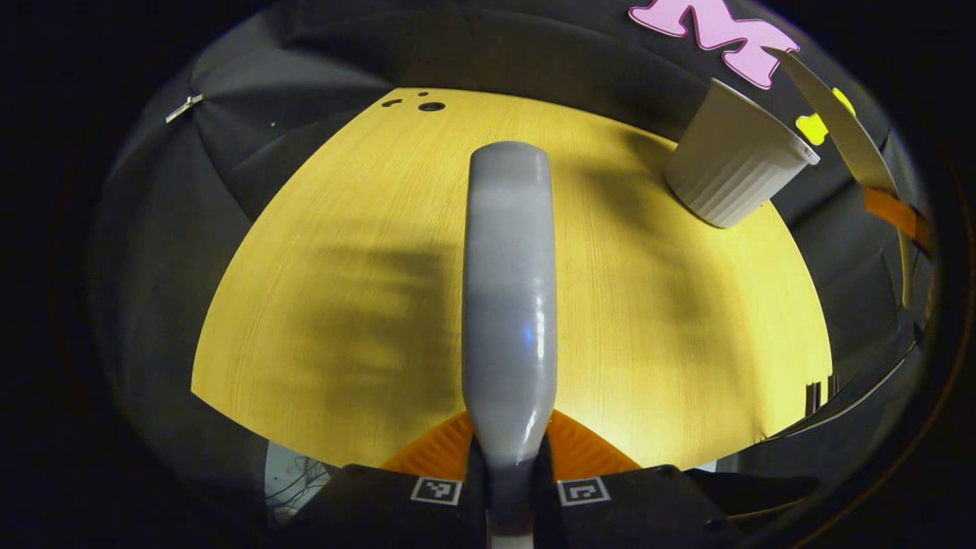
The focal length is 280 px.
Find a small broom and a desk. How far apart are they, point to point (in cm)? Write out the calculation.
Small broom: at (510, 294), depth ≈ 11.1 cm
Desk: at (318, 312), depth ≈ 21.8 cm
Offset in the image plane ≈ 18.1 cm
Depth offset = 21.8 - 11.1 = 10.7 cm
Distance = √(offset in the image plane² + depth offset²) = √(18.1² + 10.7²) = 21.0 cm
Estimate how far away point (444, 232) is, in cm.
28.6
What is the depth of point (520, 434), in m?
0.096
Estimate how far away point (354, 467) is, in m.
0.066
